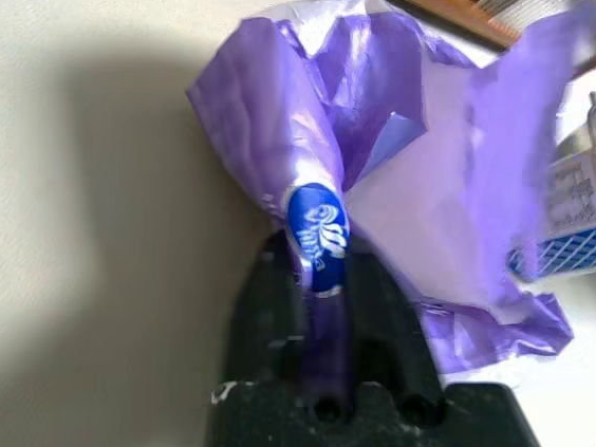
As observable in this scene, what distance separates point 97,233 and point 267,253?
0.045 meters

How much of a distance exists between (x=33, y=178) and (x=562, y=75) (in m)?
0.145

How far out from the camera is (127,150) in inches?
4.53

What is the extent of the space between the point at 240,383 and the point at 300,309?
2.1cm

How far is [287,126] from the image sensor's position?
0.094 m

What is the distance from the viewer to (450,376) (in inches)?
4.51

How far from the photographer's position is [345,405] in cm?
6.3

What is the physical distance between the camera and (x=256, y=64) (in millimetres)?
97

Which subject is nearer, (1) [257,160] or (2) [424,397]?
(2) [424,397]

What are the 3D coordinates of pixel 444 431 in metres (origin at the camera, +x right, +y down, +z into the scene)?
(0.021, 0.030, 0.059)

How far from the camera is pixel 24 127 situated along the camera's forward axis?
100mm

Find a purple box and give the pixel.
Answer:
[412,221]

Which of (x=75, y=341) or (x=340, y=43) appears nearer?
(x=75, y=341)

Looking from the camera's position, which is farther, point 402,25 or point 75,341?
point 402,25

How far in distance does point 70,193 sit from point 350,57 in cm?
8.5

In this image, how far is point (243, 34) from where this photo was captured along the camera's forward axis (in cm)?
10.1

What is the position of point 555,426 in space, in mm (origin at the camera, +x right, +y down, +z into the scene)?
(119, 94, 193)

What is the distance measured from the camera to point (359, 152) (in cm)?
11.9
